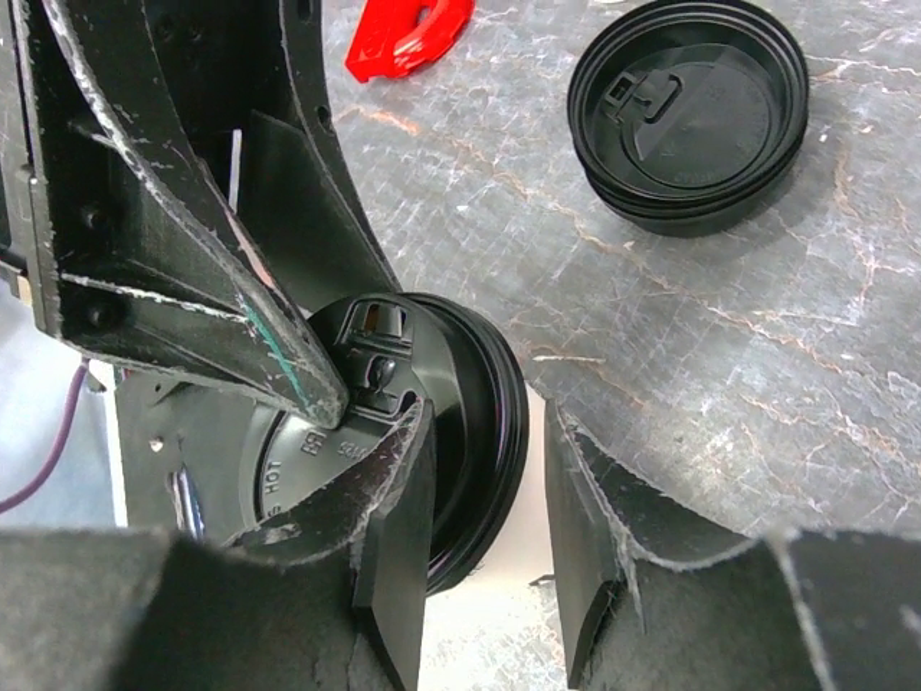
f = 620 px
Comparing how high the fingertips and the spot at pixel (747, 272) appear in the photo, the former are lower.
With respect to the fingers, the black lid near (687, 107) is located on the right.
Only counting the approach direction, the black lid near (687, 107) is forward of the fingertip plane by 15.8 cm.
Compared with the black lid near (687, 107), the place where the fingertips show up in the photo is lower.
